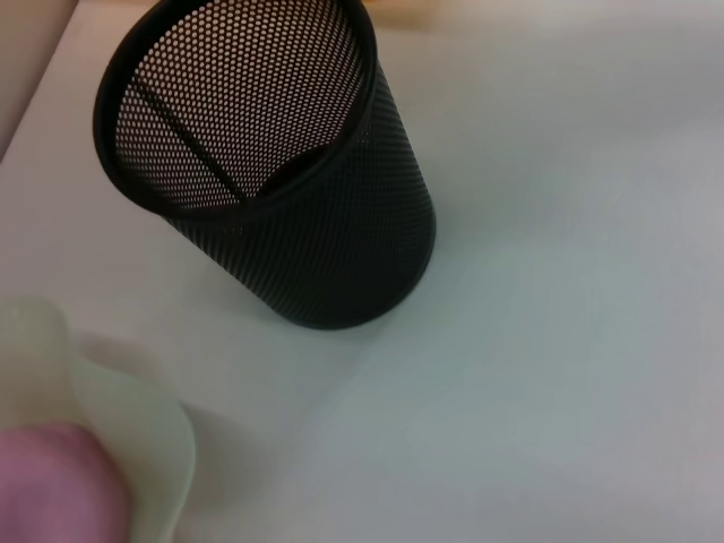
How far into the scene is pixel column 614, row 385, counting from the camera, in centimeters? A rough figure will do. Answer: ~23 centimeters
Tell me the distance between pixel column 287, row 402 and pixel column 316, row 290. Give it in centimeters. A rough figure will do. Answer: ~6 centimeters
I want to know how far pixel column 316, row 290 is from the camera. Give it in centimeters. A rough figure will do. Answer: ~23 centimeters
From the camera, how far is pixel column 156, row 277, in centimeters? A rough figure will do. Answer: ~30 centimeters
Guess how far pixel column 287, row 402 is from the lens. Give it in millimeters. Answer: ~260 millimeters
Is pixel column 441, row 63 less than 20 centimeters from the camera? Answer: no
